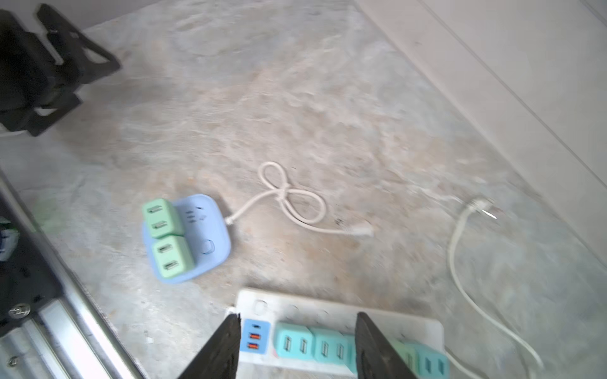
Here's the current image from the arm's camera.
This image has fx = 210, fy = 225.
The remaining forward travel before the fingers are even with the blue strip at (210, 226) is eighteen centimetres.
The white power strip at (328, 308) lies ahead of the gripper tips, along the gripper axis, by fourteen centimetres.
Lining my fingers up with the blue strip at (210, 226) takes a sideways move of twelve centimetres left.
